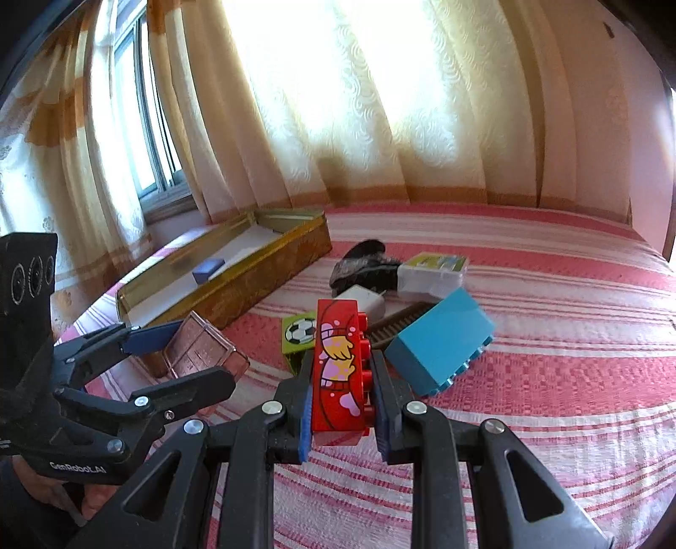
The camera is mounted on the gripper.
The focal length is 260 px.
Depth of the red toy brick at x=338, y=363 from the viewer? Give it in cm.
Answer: 10.1 cm.
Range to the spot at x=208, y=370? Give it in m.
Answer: 0.108 m.
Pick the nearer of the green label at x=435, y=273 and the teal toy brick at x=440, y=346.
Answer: The teal toy brick.
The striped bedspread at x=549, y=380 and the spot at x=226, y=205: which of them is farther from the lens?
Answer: The spot at x=226, y=205.
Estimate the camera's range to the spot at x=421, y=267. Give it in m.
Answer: 0.195 m.
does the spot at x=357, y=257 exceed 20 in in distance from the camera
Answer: No.
